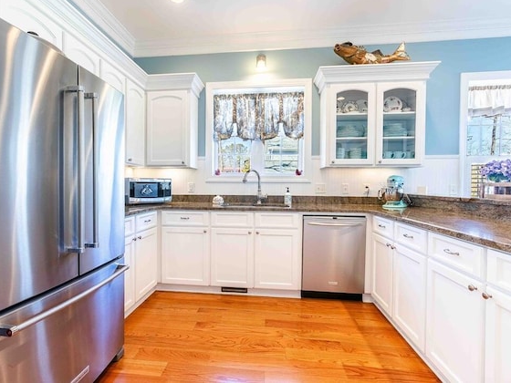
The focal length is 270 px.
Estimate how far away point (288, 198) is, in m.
3.020
